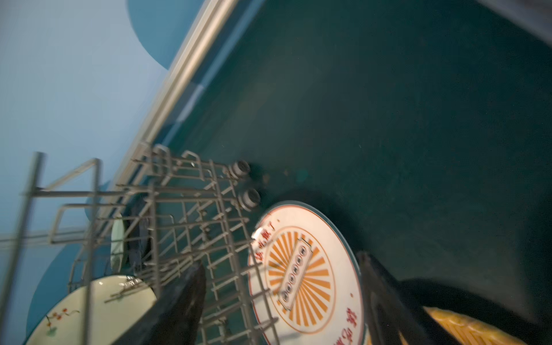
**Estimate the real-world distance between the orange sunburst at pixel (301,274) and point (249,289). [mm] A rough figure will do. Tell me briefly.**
About 95 millimeters.

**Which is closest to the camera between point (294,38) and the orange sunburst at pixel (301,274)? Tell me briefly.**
The orange sunburst at pixel (301,274) sits closer.

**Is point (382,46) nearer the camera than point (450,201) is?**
no

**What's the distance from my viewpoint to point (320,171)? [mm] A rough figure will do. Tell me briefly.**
About 253 millimeters.

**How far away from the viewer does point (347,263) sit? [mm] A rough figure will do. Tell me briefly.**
Looks like 88 millimeters.

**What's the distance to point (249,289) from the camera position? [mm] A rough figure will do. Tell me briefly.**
It's roughly 282 millimeters from the lens.

